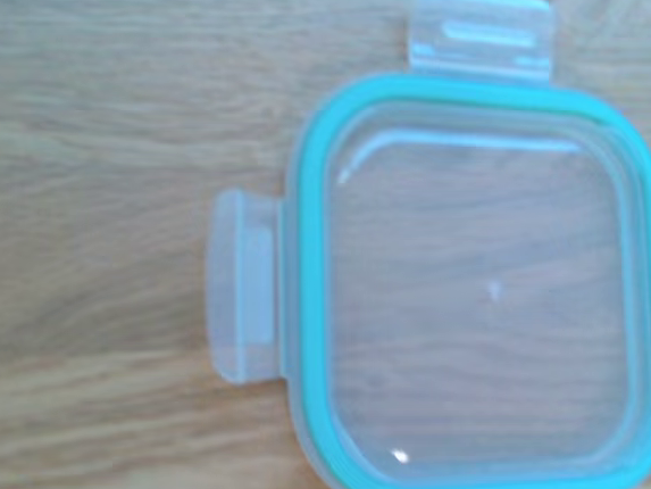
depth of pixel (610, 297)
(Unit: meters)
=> 0.228 meters
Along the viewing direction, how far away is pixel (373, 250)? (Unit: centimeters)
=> 20.9 centimeters
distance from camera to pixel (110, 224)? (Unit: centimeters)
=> 19.1 centimeters
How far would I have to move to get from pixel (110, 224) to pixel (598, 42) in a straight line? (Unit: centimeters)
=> 17.4 centimeters
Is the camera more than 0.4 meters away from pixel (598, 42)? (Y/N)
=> N
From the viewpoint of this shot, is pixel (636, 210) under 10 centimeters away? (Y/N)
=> N
